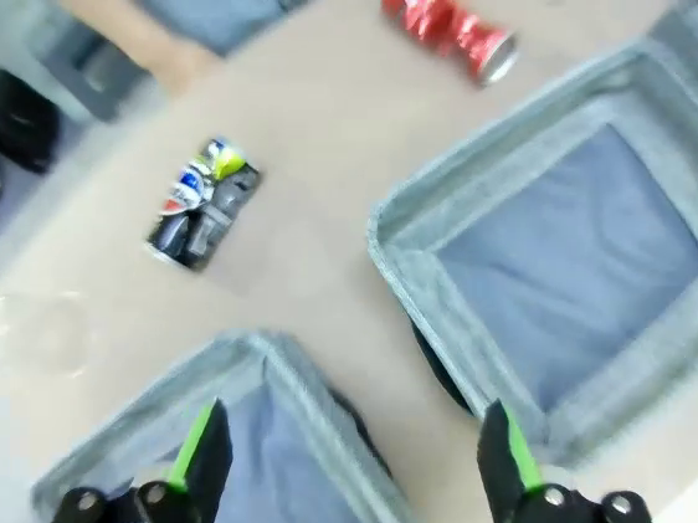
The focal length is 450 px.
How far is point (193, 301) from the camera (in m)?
0.39
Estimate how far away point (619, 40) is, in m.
0.33
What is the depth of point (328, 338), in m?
0.36
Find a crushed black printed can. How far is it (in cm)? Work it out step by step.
Pixel: (204, 199)
Edges: (168, 258), (238, 151)
Apparent span = √((238 - 168)² + (258 - 151)²) = 128 px
Real span ≈ 10.2 cm
Distance = focal length × real span / apparent span = 450 × 10.2 / 128 = 35.9 cm
